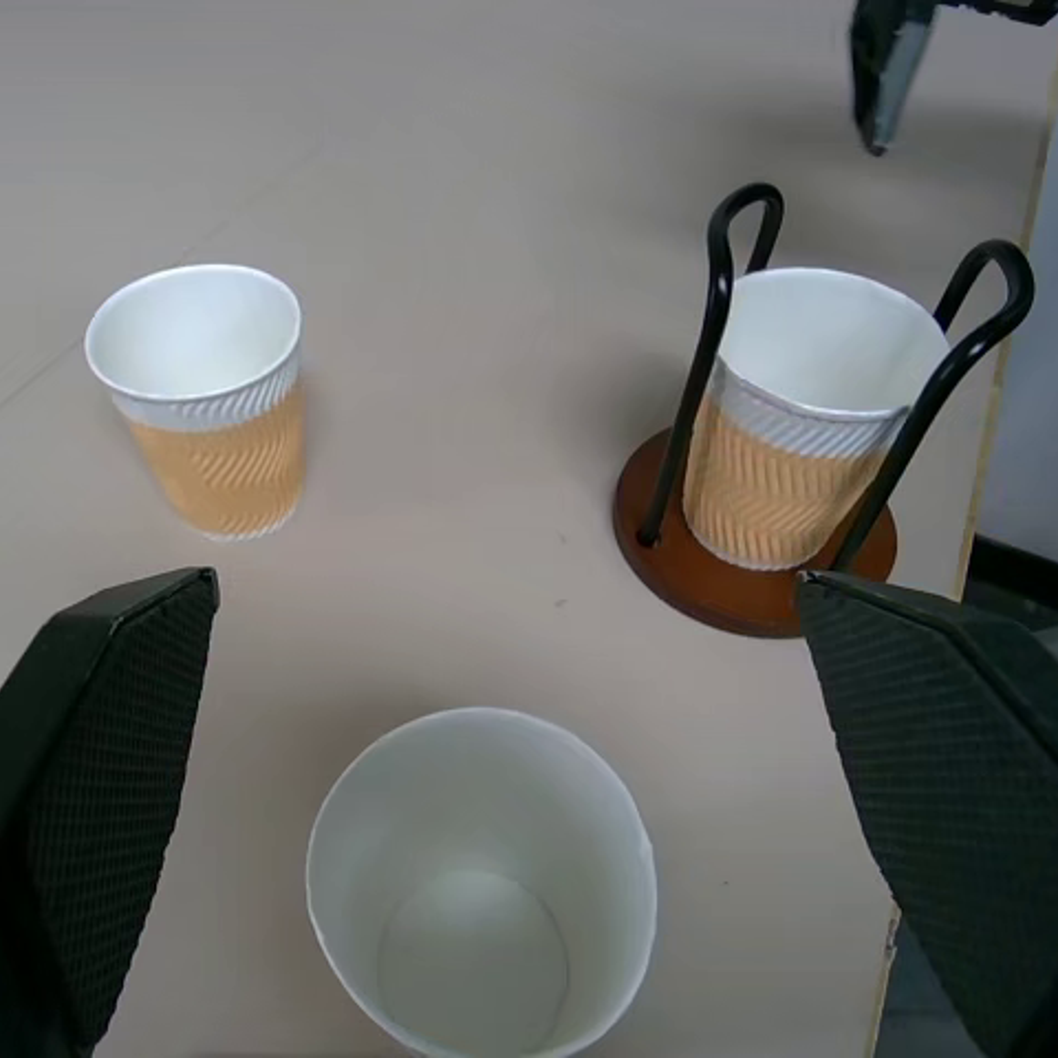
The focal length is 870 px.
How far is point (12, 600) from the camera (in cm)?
33.4
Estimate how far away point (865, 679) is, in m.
0.089
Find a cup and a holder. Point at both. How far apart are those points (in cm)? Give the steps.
Cup: pixel (483, 880), depth ≈ 24.8 cm
Holder: pixel (717, 594), depth ≈ 31.3 cm
Offset across the image ≈ 11.8 cm
Depth offset = 31.3 - 24.8 = 6.5 cm
Total distance = √(offset across the image² + depth offset²) = √(11.8² + 6.5²) = 13.5 cm
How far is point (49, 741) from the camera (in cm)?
6.4
